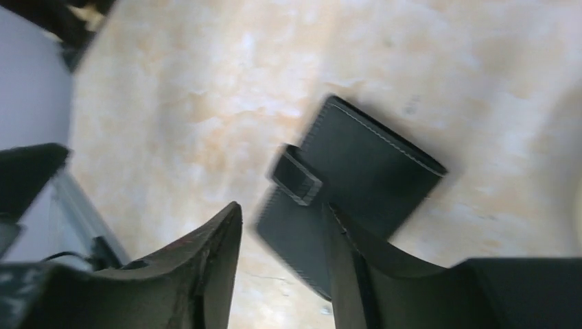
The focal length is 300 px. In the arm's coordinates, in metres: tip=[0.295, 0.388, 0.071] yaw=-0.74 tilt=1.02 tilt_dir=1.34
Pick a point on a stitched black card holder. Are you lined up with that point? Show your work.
Stitched black card holder: pixel (356, 168)
Where the gripper would land if lowered straight down: (315, 200)
Gap right in the picture ≈ 0.025 m
Gap up in the picture ≈ 0.019 m
Picture right, in the arm's axes = (cos(yaw), sin(yaw)) = (cos(-0.74), sin(-0.74)) = (0.738, -0.674)
Picture up, in the arm's axes = (-sin(yaw), cos(yaw)) = (0.674, 0.738)
Move = gap right × picture right + gap up × picture up = 0.025 × (0.738, -0.674) + 0.019 × (0.674, 0.738) = (0.031, -0.003) m
New position = tip + move = (0.295, 0.388) + (0.031, -0.003) = (0.326, 0.385) m
Distance to move = √(0.031² + (-0.003)²) = 0.031 m
Lined up (within 0.02 m)? 0.031 ≥ 0.02, so no
